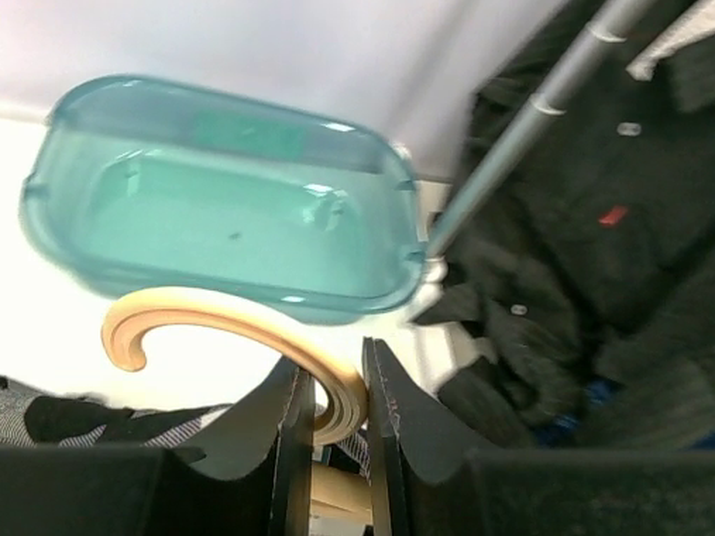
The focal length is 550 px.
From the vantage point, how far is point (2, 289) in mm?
477

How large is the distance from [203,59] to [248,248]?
205 mm

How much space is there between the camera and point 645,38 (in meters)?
0.460

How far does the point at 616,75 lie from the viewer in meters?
0.500

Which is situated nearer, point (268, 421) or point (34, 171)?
point (268, 421)

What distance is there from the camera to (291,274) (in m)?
0.588

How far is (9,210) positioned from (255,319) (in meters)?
0.524

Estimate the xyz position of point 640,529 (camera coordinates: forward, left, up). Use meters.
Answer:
(0.031, -0.016, -0.015)

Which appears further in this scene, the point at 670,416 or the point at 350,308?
the point at 350,308

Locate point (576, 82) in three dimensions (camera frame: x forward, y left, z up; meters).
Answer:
(0.428, -0.169, 0.143)

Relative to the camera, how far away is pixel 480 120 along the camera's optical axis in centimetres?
66.4

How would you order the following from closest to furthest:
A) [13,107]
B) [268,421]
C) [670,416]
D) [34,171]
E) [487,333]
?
1. [268,421]
2. [670,416]
3. [34,171]
4. [487,333]
5. [13,107]

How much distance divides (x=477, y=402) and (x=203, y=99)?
418 mm

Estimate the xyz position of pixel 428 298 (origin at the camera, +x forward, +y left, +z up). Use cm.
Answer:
(61.1, -7.8, -3.4)

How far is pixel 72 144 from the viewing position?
1.731ft

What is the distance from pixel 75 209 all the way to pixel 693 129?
54.4 centimetres

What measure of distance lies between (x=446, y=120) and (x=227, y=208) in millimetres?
296

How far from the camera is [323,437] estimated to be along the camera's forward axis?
133 millimetres

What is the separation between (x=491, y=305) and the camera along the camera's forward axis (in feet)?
1.786

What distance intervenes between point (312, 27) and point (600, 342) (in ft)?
1.392

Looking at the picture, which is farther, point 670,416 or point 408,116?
point 408,116

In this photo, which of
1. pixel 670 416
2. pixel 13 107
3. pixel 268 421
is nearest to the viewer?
pixel 268 421

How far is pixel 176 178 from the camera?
2.011 ft
